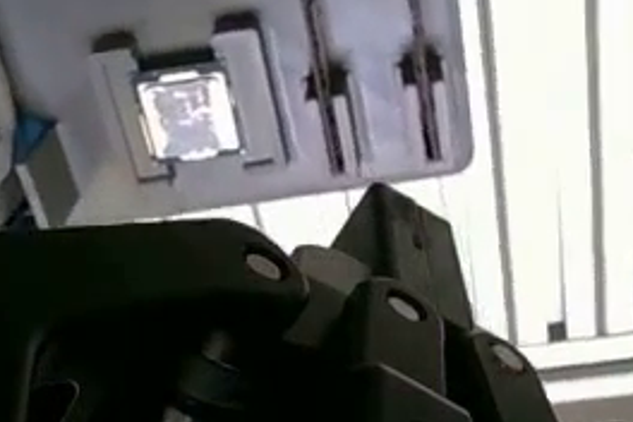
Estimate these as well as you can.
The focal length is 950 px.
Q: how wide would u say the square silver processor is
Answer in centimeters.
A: 3.6 centimeters
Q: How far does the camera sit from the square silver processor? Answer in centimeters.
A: 35.2 centimeters
